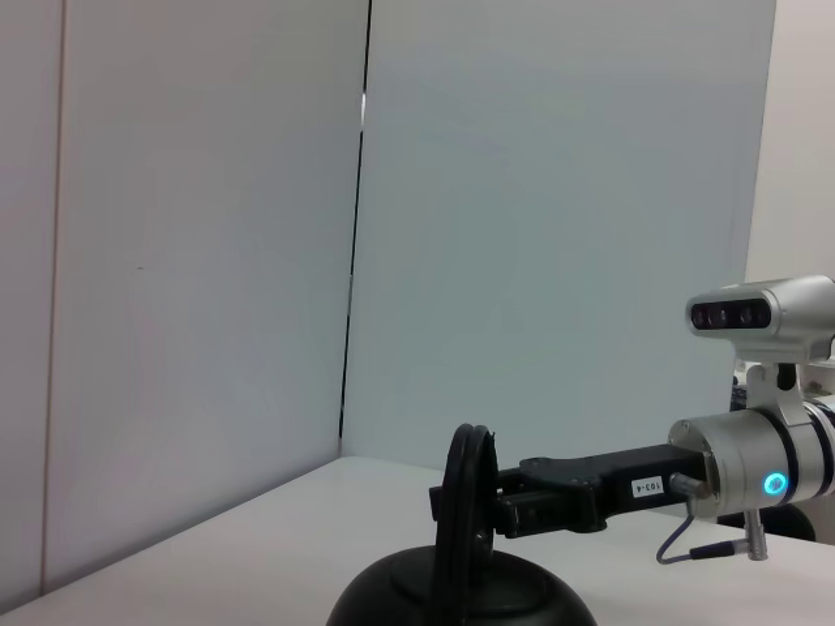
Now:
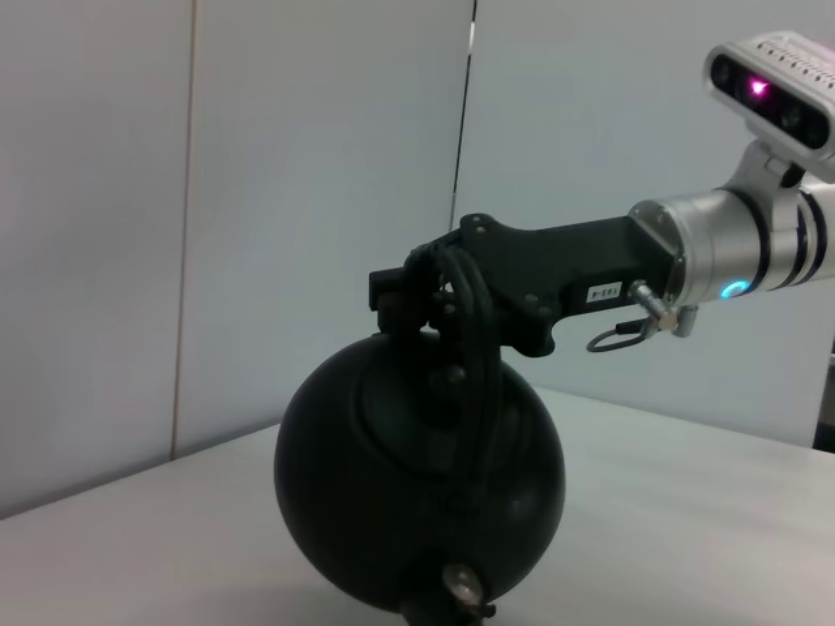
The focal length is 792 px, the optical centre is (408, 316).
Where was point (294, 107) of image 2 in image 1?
[175, 199]
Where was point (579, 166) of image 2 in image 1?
[475, 246]
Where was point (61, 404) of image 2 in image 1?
out of view
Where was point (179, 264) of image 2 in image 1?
[45, 374]
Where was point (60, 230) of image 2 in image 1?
out of view
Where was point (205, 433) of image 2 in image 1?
[80, 558]
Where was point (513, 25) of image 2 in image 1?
[402, 110]
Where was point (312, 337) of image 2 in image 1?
[203, 438]
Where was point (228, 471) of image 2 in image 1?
[106, 603]
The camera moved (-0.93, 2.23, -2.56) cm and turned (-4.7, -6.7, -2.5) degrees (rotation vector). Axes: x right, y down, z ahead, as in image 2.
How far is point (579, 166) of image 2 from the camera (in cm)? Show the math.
In image 1: (475, 246)
Lens distortion: small
Corrected for the turn = (475, 246) rotated by (4.7, 6.7, 2.5) degrees = (575, 183)
Parallax in y = 183 - 166 = 17 px
Pixels from centre = 183 - 316 = -133 px
Depth = (focal length * move down - pixels from centre * move ahead) / parallax = (792 * 2.23 - (-133) * (-2.56)) / 17 = (1766.16 - 340.48) / 17 = 1425.68 / 17 = 83.9 cm
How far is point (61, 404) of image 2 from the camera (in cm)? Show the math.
In image 1: out of view, so can't triangulate
Depth ~ 50.3 cm
